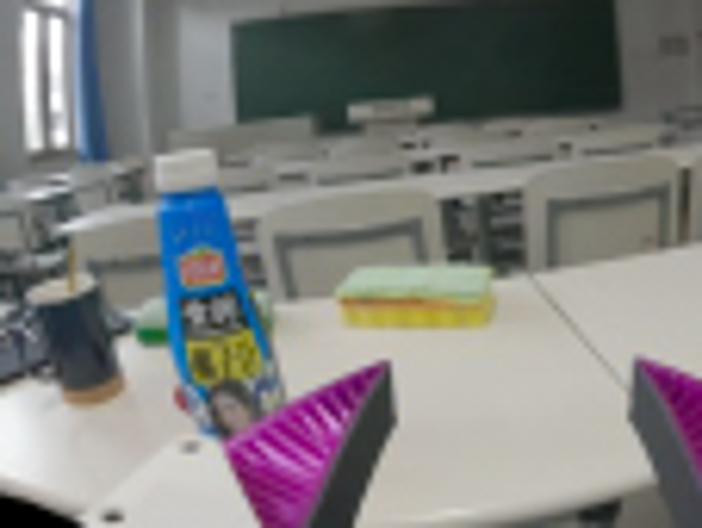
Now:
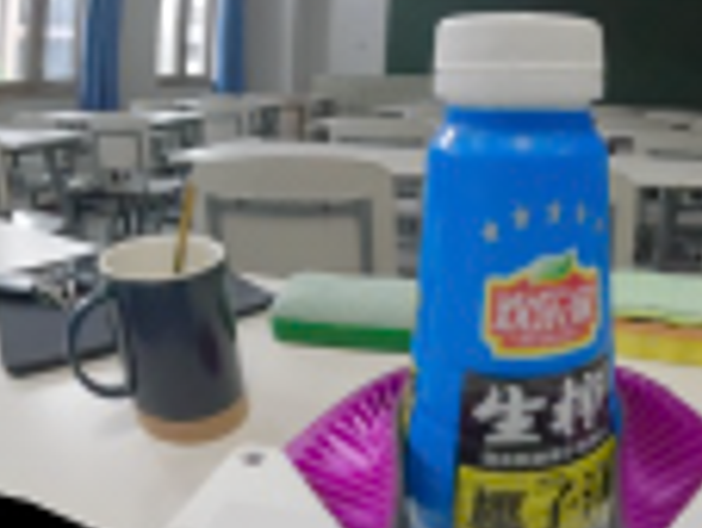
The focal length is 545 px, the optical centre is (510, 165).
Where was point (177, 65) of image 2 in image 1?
[43, 138]
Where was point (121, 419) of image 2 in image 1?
[51, 399]
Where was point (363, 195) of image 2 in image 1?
hidden
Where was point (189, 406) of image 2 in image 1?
[89, 382]
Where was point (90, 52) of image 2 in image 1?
out of view
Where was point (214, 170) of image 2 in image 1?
[91, 237]
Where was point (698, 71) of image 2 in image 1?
[536, 75]
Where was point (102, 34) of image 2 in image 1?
out of view
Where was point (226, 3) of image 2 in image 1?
[82, 70]
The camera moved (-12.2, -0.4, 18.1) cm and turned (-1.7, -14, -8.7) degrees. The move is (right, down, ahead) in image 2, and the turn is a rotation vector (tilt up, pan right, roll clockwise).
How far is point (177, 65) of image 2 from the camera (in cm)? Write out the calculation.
Same point in image 1: (43, 138)
Lens distortion: too large to triangulate
Depth ≈ 457.2 cm
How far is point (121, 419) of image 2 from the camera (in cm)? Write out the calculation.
Same point in image 1: (51, 399)
Lens distortion: too large to triangulate
Depth ≈ 23.0 cm
